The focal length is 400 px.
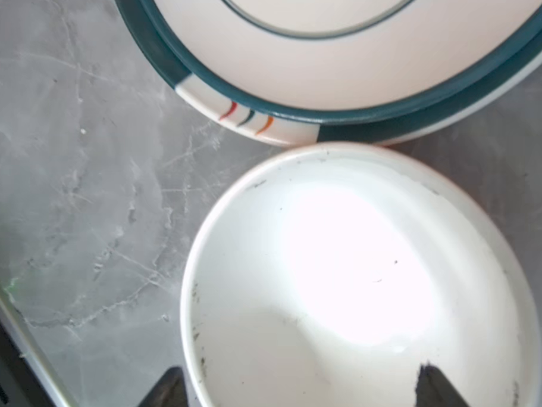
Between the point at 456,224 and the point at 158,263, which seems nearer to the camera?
the point at 456,224

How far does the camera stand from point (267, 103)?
0.15m

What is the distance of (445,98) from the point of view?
124mm

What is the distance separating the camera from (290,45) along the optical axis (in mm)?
151

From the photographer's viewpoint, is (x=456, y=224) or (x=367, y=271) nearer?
(x=456, y=224)

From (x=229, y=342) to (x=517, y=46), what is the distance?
0.14 meters

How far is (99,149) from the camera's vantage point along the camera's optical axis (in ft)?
0.75

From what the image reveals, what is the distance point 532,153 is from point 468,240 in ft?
0.20

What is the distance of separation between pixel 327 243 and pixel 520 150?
8.7 cm

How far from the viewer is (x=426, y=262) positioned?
0.16 meters

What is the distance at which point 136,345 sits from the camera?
0.781 ft

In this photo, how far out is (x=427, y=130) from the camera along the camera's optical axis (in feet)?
0.42

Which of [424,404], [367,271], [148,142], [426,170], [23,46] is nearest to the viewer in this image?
[424,404]

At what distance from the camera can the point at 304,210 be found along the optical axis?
0.532 ft

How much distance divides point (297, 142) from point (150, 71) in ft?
0.35

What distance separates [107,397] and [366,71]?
22.5cm

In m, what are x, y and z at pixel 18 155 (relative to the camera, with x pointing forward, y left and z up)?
(0.252, 0.150, 0.028)

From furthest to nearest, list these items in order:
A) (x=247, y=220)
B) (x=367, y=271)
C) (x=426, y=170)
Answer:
(x=367, y=271), (x=247, y=220), (x=426, y=170)

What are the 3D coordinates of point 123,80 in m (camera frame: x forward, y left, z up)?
(0.217, 0.078, 0.063)

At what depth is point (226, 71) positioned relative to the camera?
155 millimetres

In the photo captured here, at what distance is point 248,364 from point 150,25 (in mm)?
134

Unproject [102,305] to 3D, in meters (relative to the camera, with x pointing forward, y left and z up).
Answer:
(0.244, 0.095, -0.053)

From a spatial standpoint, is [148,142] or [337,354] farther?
[148,142]
